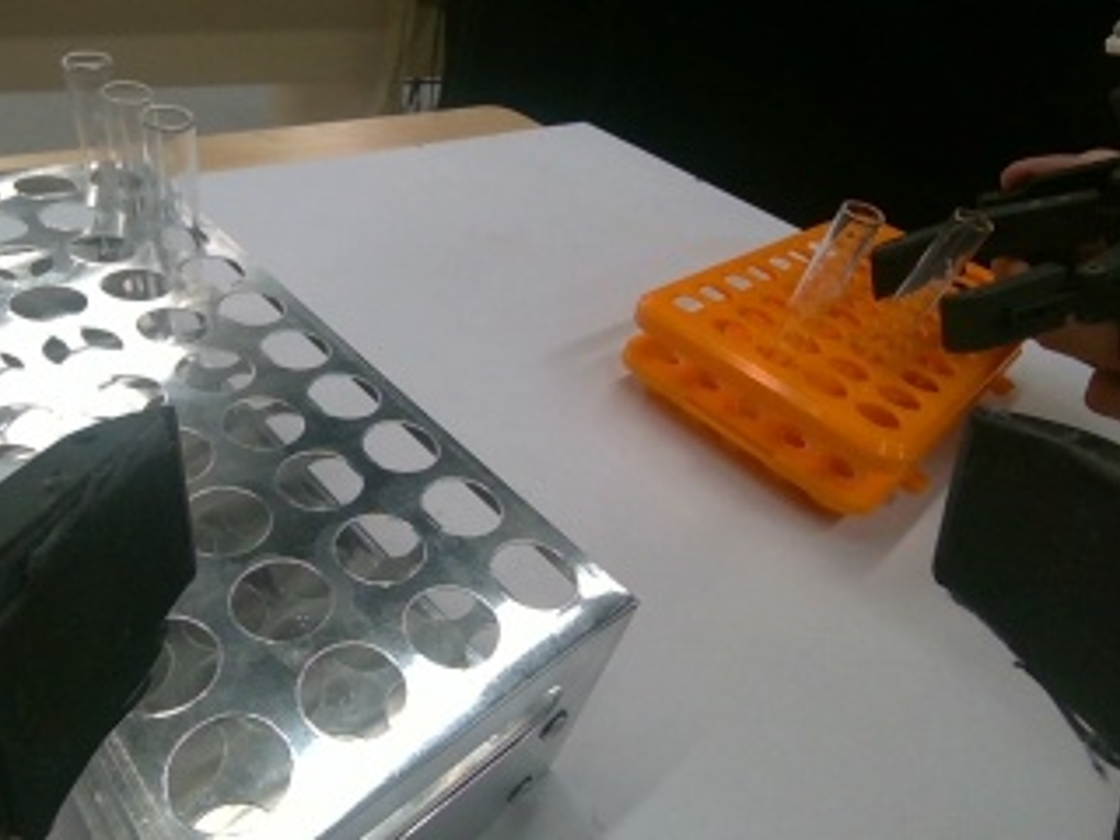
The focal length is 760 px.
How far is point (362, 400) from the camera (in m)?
0.198
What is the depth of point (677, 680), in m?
0.237
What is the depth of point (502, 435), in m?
0.315
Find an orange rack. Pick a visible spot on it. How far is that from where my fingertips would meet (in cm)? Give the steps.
Where the fingertips would meet: pixel (549, 433), depth ≈ 11.2 cm
Orange rack: pixel (834, 393), depth ≈ 30.7 cm
Ahead = object depth - fingertip depth = 30.7 - 11.2 = 19.5 cm
Right of the fingertips ≈ 13.3 cm
Down from the fingertips ≈ -1.3 cm
Total distance = sqrt(ahead^2 + right^2 + down^2) = sqrt(19.5^2 + 13.3^2 + (-1.3)^2) = 23.6 cm
